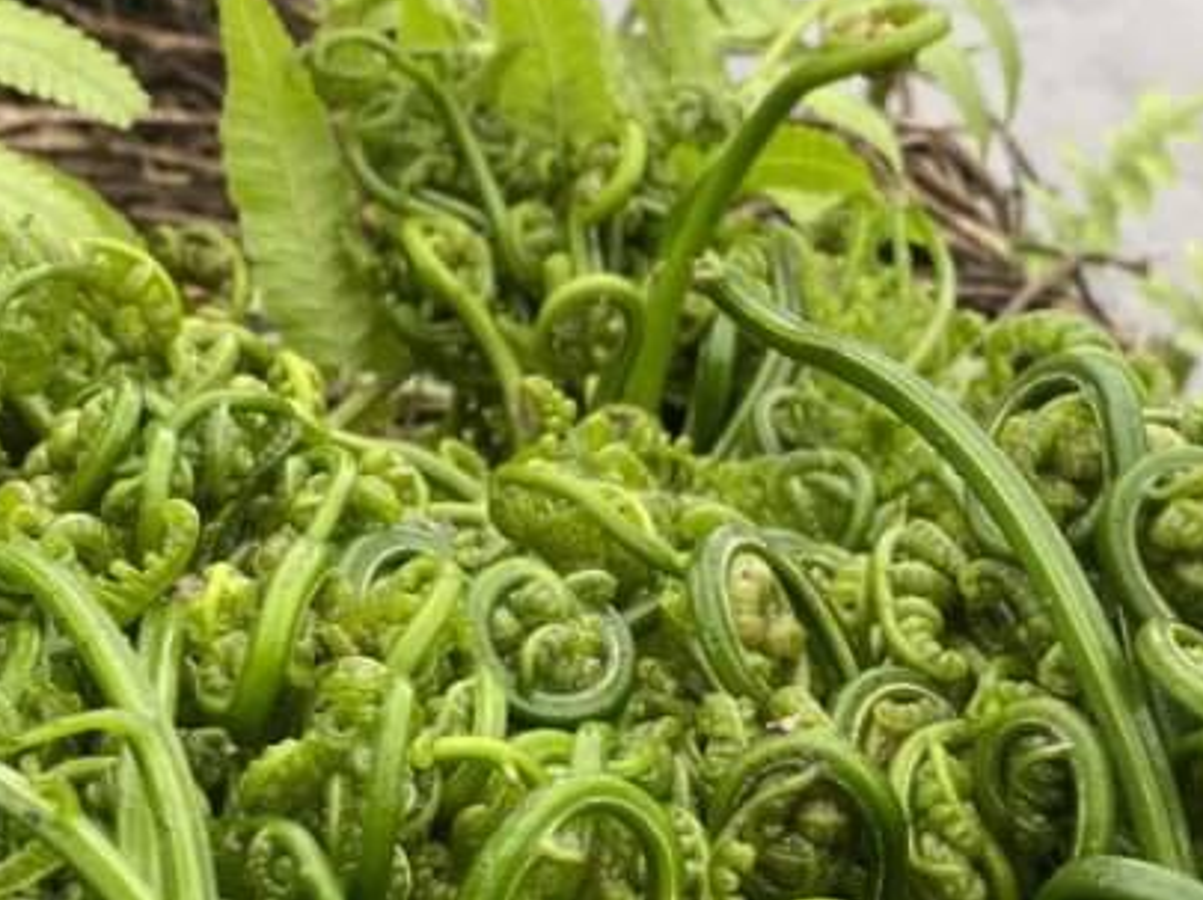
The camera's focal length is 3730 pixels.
Depth reading at the serrated leaf near (289, 185)?

Somewhere near 613 millimetres.

